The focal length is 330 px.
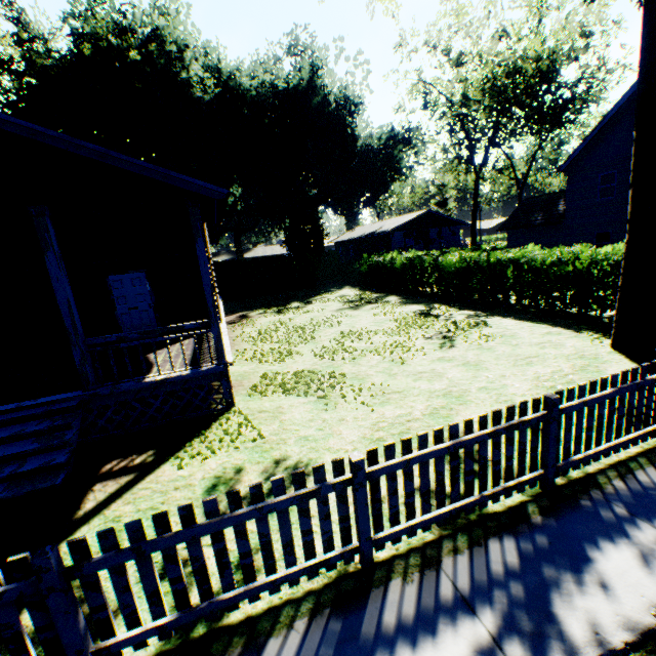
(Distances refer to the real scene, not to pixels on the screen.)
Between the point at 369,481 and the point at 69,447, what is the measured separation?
5.56m

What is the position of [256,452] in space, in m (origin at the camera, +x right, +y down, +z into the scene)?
(-1.22, 2.14, 5.63)

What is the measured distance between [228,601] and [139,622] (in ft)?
2.35

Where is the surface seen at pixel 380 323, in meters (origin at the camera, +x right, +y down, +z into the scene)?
(2.23, -0.19, 13.85)

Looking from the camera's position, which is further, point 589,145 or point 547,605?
point 589,145

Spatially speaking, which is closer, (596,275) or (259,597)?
(259,597)

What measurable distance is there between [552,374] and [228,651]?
765 cm

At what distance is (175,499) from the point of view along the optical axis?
15.4ft

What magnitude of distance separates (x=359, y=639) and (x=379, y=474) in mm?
1272

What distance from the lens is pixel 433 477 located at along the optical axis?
4.59 meters

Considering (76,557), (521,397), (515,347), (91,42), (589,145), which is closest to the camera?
(76,557)

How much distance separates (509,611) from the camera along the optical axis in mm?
2787

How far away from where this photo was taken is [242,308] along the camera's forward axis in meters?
22.5

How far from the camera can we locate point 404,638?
268cm

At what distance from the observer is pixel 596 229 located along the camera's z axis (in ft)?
70.5

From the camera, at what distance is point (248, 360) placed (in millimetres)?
10789

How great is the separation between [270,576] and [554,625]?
2.42m

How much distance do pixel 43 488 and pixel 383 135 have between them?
42322 millimetres

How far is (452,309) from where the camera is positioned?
1509 cm

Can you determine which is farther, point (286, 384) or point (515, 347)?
point (515, 347)

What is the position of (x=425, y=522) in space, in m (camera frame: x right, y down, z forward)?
(1.07, 2.12, 3.58)

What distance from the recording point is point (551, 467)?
4.03m

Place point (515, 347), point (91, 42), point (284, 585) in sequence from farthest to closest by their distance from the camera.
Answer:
point (91, 42) → point (515, 347) → point (284, 585)
